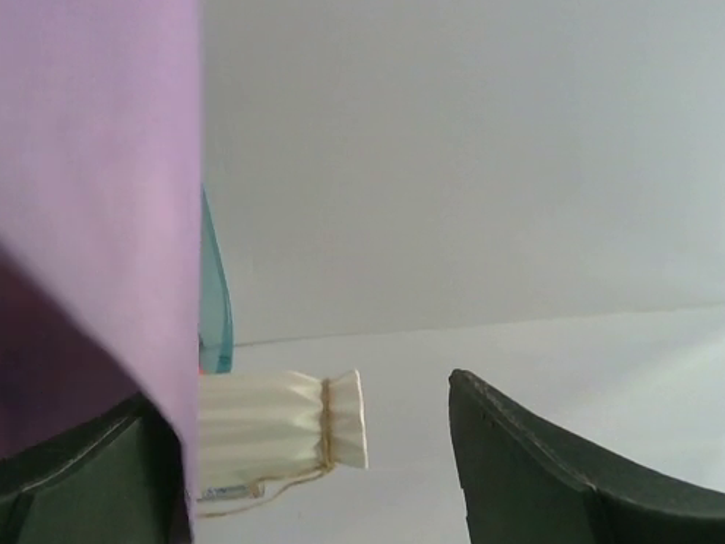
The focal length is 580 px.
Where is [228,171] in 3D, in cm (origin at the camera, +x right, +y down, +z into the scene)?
(-16.8, -12.5, 72.0)

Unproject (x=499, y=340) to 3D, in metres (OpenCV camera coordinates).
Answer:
(0.221, 0.111, 0.945)

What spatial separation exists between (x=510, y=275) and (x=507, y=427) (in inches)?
32.36

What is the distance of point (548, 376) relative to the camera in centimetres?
89.2

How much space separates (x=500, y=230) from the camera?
836mm

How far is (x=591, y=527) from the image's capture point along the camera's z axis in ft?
0.22

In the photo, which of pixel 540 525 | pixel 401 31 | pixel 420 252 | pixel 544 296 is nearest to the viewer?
pixel 540 525

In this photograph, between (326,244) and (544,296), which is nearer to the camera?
(326,244)

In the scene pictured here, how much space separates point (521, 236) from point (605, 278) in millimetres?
182

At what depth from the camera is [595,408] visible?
2.789 feet

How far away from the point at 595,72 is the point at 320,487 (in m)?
0.62

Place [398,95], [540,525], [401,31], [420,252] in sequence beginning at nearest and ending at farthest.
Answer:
1. [540,525]
2. [401,31]
3. [398,95]
4. [420,252]

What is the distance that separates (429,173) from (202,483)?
505 mm

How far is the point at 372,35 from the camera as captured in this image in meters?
0.63

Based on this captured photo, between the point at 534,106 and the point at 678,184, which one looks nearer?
the point at 534,106

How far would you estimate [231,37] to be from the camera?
0.61 m

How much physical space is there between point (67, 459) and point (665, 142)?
2.716 ft

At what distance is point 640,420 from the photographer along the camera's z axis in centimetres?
83.3

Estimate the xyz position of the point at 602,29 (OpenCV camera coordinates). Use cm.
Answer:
(26.0, -26.1, 65.3)

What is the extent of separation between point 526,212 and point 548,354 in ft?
0.81

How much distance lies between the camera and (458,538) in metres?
0.71

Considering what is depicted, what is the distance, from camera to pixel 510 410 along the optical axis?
0.366ft

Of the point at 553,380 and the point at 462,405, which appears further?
the point at 553,380
